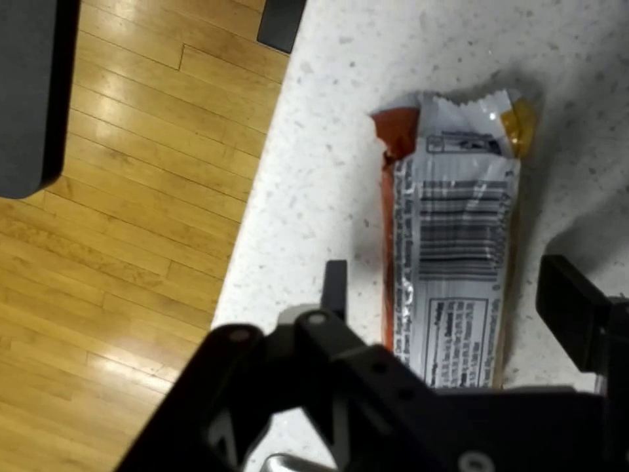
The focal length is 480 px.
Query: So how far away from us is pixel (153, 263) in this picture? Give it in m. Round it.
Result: 1.29 metres
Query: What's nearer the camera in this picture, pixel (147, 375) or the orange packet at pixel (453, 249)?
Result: the orange packet at pixel (453, 249)
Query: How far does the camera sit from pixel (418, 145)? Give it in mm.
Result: 135 millimetres
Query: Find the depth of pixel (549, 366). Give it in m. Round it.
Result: 0.18 metres
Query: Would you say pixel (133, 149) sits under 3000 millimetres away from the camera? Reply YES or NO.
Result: YES
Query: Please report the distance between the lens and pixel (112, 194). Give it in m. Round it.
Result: 1.22 metres
